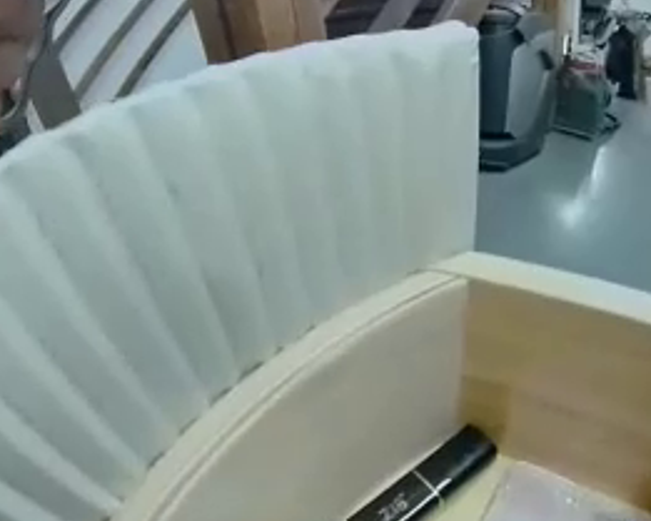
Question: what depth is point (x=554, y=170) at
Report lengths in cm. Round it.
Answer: 174 cm

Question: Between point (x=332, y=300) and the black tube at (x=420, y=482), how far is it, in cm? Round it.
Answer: 10 cm

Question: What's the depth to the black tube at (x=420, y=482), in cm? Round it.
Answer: 14 cm

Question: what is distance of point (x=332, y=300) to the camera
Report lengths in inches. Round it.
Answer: 4 in

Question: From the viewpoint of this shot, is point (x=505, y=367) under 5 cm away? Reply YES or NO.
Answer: NO

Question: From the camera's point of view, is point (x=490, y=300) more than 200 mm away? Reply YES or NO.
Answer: NO

